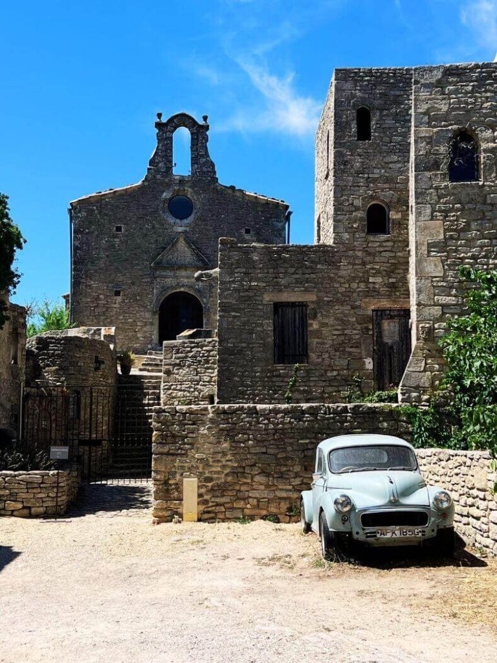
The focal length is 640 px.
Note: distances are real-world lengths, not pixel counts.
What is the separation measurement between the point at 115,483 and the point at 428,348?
817 centimetres

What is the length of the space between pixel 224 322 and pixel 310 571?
7.26 meters

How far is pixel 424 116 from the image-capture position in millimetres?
13289

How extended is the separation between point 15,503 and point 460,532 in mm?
7614

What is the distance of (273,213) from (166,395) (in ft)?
48.1

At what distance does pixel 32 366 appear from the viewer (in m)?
17.9

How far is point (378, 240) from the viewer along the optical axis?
46.7ft

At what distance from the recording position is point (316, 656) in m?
4.78

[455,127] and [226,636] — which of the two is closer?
[226,636]

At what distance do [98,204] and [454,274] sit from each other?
18.7 m

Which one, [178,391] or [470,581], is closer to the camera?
[470,581]

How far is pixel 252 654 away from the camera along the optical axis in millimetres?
4867

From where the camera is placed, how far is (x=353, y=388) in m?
13.8

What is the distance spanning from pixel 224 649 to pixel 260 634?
16.3 inches

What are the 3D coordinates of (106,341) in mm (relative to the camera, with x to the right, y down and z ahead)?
(-4699, 332, 21219)

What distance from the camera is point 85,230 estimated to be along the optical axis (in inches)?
1087

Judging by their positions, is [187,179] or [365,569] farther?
[187,179]

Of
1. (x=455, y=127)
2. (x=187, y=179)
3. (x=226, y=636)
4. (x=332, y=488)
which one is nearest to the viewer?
(x=226, y=636)

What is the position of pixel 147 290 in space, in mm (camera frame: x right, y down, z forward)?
(-4307, -1759, 27453)

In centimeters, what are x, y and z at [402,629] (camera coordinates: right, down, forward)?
(129, 249, 538)

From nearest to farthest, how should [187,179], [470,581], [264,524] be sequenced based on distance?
[470,581] → [264,524] → [187,179]

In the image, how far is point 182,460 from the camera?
35.4 ft

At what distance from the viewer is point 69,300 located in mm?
28328
